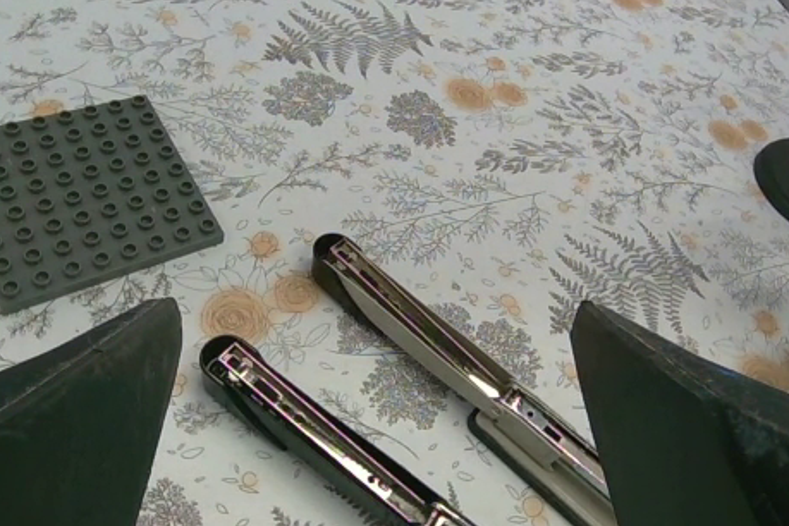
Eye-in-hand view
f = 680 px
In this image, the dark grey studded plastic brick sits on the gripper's left.
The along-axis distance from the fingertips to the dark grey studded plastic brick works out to nineteen centimetres.
